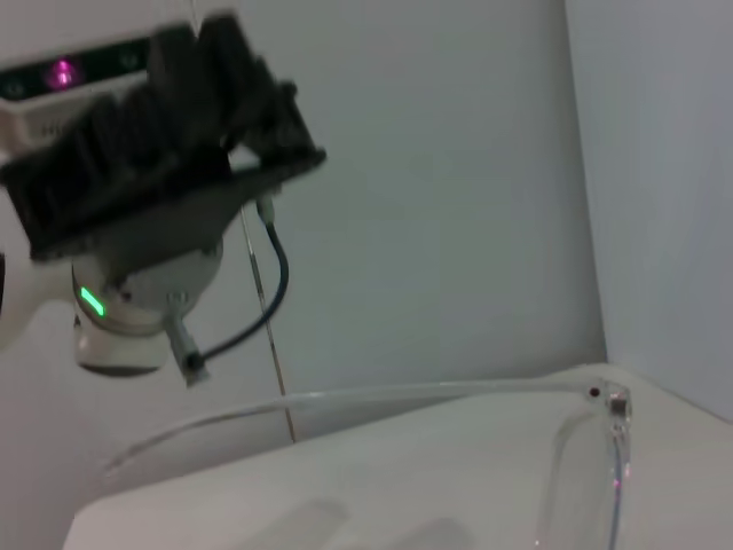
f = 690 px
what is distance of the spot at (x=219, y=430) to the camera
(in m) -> ~0.762 m.
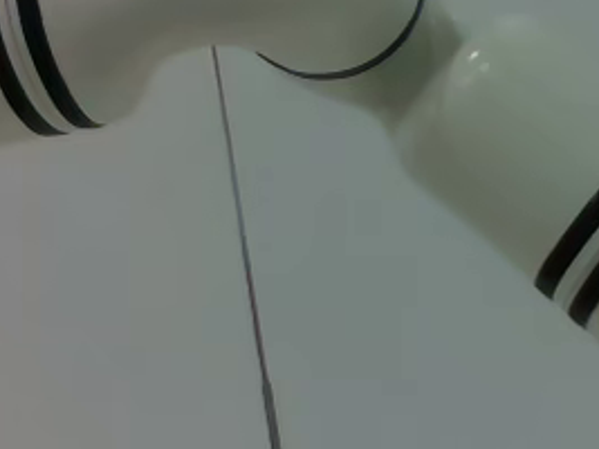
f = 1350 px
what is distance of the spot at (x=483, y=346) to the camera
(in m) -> ~0.841 m.
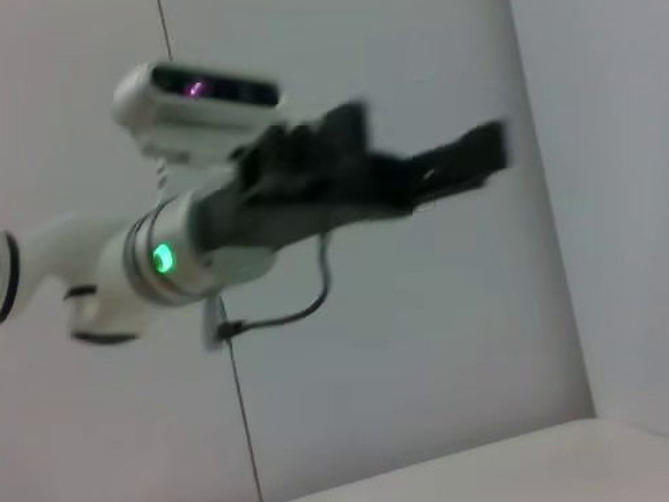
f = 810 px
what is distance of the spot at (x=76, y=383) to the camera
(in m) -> ~0.785 m.
